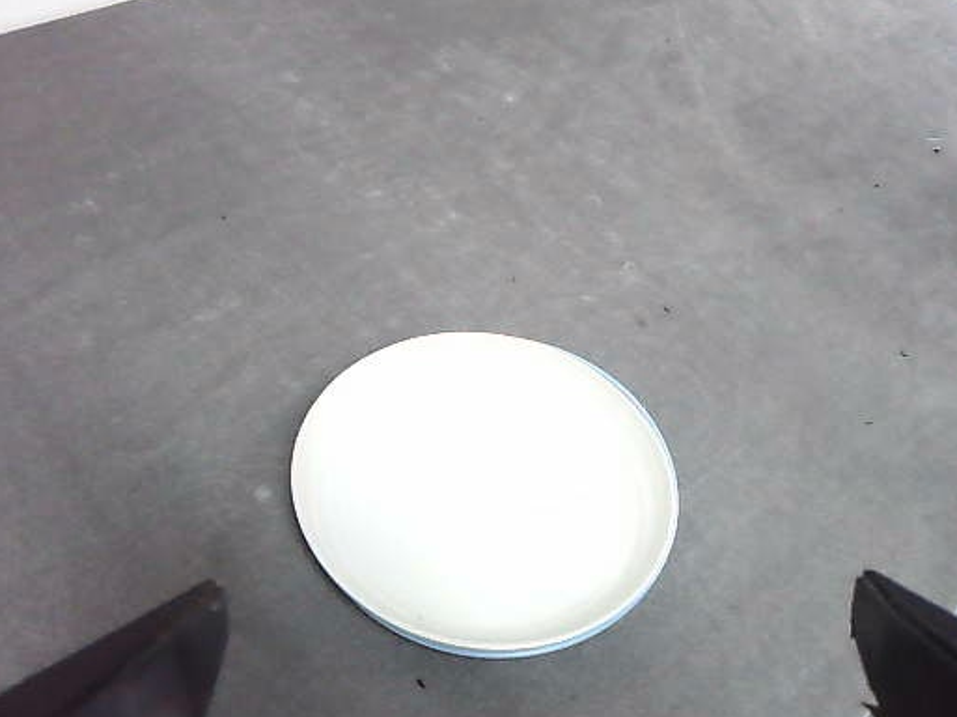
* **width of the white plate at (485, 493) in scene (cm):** 21.2
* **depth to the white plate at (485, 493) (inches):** 18.8
